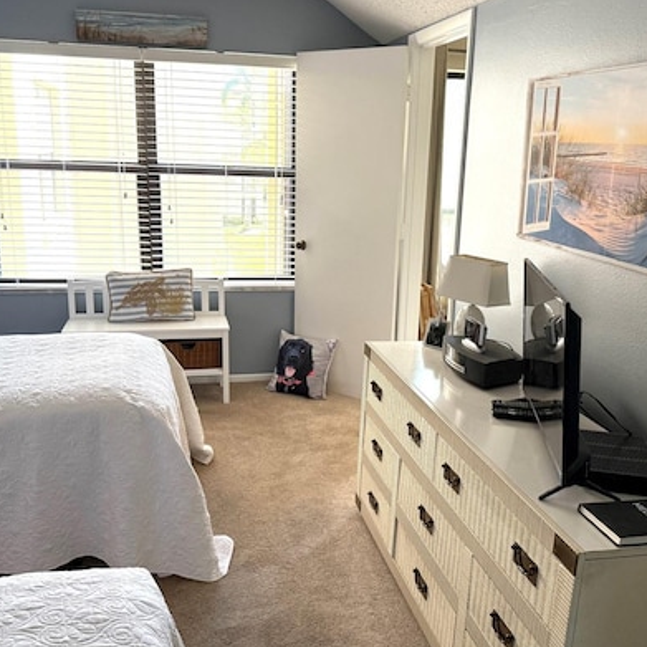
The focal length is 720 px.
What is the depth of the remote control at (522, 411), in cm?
212.3
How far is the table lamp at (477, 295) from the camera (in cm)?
257.8
